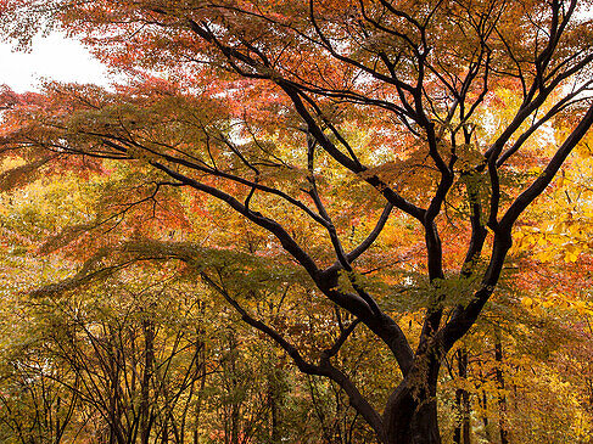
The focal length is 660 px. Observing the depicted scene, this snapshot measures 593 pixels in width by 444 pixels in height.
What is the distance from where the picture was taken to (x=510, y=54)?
7.78m

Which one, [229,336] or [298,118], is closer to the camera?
[298,118]

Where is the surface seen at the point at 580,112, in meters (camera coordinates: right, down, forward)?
(4.17, -1.67, 10.08)

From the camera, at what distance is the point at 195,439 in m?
14.5

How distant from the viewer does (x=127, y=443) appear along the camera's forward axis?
523 inches

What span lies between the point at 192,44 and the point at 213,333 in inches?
234

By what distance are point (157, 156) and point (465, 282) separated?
4435 millimetres

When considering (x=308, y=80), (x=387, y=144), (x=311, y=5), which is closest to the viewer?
(x=311, y=5)

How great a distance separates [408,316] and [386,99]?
4303 mm

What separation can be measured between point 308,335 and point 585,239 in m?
4.86

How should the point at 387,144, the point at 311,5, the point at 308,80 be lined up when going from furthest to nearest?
the point at 387,144
the point at 308,80
the point at 311,5

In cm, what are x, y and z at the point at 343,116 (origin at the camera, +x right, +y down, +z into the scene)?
(71, -165, 1010)

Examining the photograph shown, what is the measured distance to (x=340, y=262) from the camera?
32.6 ft

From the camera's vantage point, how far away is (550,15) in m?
8.56

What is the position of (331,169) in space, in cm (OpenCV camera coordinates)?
(73, -117, 1427)

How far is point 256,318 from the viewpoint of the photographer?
12050 millimetres

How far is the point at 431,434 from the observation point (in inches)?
387

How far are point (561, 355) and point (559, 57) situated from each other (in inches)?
224

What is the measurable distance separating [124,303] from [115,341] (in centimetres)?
124

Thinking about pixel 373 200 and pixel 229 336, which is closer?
pixel 373 200

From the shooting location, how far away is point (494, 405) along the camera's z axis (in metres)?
14.0

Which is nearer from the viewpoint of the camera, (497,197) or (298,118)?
(497,197)

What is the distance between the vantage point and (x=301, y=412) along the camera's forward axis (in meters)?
13.2
